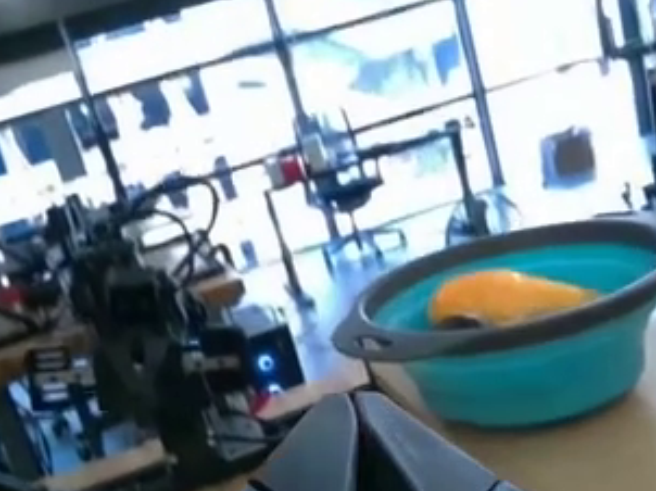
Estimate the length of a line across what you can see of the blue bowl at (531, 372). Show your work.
Actual size ≈ 16.2 cm
Edge pixels: (343, 353), (653, 309)
Size in the image = √((653 - 343)² + (353 - 309)²) = 313 px
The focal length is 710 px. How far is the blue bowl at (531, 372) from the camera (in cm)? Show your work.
Distance = focal length · actual size / size in the image = 710 · 16.2 / 313 = 36.7 cm
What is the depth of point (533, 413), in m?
0.387
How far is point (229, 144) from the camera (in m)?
4.832
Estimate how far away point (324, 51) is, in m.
4.783
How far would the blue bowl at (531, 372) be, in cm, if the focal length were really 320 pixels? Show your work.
Distance = focal length · actual size / size in the image = 320 · 16.2 / 313 = 16.6 cm
